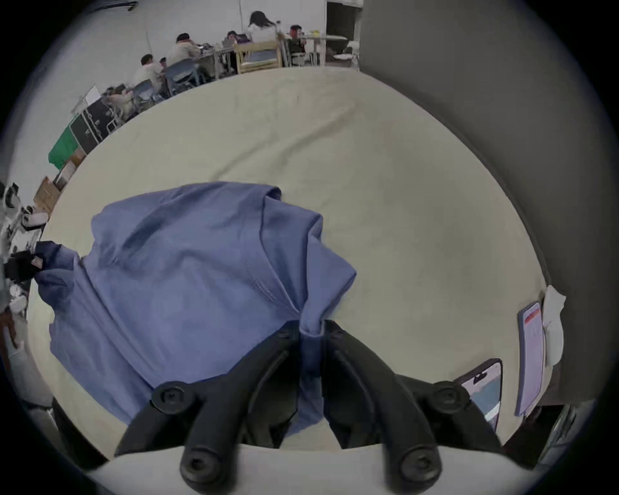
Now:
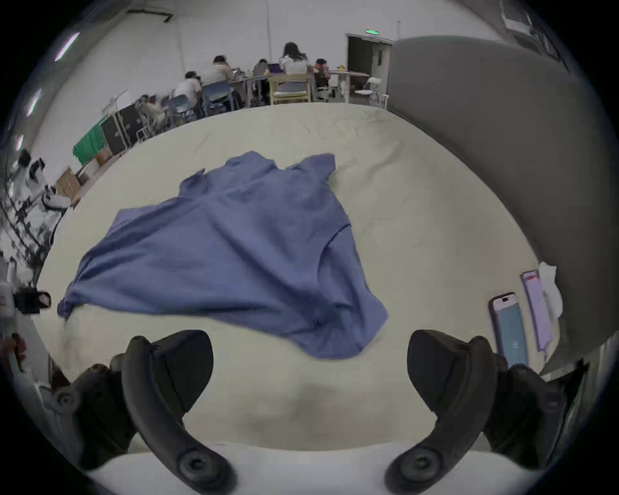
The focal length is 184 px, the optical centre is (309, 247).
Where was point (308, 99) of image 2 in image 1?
[278, 66]
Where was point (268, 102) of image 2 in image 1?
[237, 74]
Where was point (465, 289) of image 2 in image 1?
[407, 370]
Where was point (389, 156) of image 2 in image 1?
[329, 122]
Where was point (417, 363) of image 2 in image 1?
on the gripper
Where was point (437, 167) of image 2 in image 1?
[406, 132]
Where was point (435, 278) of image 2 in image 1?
hidden
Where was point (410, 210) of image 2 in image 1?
[332, 216]
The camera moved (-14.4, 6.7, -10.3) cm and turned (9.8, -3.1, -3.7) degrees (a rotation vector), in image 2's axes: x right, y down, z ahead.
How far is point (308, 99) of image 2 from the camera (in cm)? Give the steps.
Match in image 1: (278, 66)
Lens distortion: too large to triangulate
Depth ~ 202.7 cm
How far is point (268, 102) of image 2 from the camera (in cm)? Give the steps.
Match in image 1: (237, 74)
Lens distortion: too large to triangulate
Depth ~ 324.8 cm
